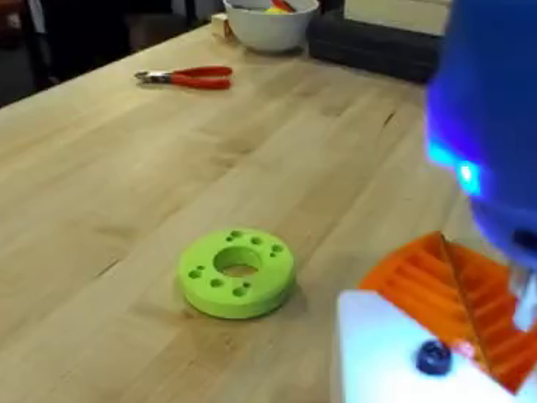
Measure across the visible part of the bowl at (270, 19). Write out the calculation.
Actual span ~ 13.9 cm
Edge pixels: (223, 21), (310, 21)
Apparent span = 310 - 223 = 87 px
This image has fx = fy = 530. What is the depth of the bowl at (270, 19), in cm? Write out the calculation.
Distance = focal length * actual span / apparent span = 530 * 13.9 / 87 = 84.7 cm
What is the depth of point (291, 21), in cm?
81.1
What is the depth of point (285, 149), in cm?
60.3
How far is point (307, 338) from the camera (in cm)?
37.9
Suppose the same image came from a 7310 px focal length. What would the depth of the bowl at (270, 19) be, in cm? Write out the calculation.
Distance = focal length * actual span / apparent span = 7310 * 13.9 / 87 = 1167.9 cm
